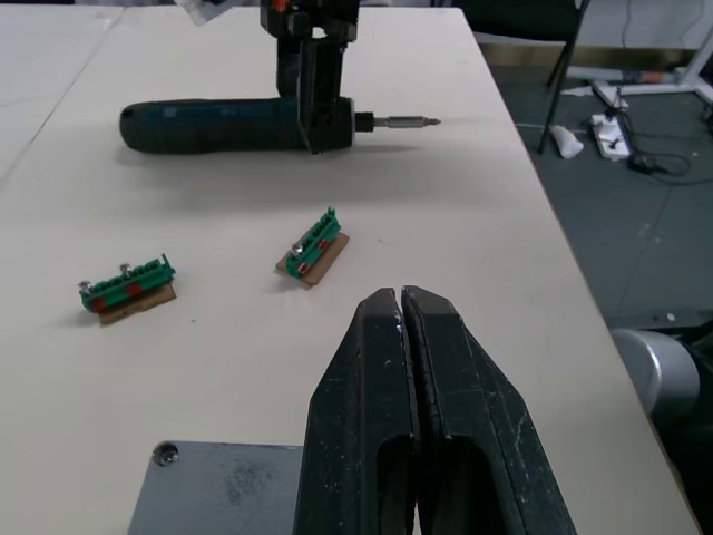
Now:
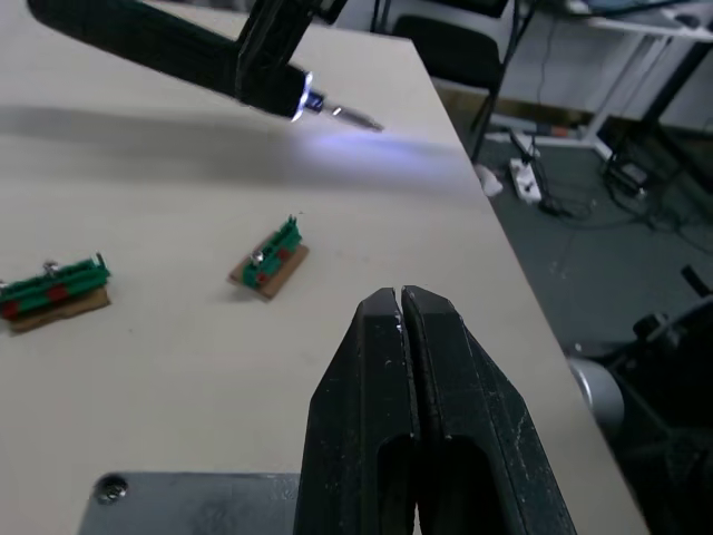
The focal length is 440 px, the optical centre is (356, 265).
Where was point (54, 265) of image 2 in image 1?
[128, 267]
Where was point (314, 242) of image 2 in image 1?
[353, 230]
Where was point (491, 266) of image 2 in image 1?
[536, 243]
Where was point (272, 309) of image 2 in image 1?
[314, 296]
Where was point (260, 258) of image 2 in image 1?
[299, 250]
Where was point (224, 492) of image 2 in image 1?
[254, 460]
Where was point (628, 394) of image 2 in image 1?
[705, 369]
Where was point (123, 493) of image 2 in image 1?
[176, 456]
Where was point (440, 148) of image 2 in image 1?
[487, 122]
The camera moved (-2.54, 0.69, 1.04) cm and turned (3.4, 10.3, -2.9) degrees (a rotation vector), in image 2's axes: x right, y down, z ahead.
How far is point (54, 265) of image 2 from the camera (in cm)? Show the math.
Match in image 1: (128, 267)
Lens distortion: small
With the camera's turn undone = (128, 267) rotated by (-3.4, -10.3, 2.9) degrees = (15, 280)
Parallax in x = 15 - 54 = -39 px
Pixels from centre = 15 - 356 = -341 px
Depth = (focal length · move right - pixels from centre · move ahead) / parallax = (440 · (-2.54) - (-341) · 1.04) / (-39) = (-1117.6 - (-354.64)) / (-39) = -762.96 / (-39) = 19.6 cm
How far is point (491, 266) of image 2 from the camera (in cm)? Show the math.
Match in image 1: (536, 243)
Lens distortion: small
With the camera's turn undone = (536, 243) rotated by (-3.4, -10.3, 2.9) degrees = (449, 276)
Parallax in x = 449 - 491 = -42 px
Pixels from centre = 449 - 356 = 93 px
Depth = (focal length · move right - pixels from centre · move ahead) / parallax = (440 · (-2.54) - 93 · 1.04) / (-42) = (-1117.6 - 96.72) / (-42) = -1214.32 / (-42) = 28.9 cm
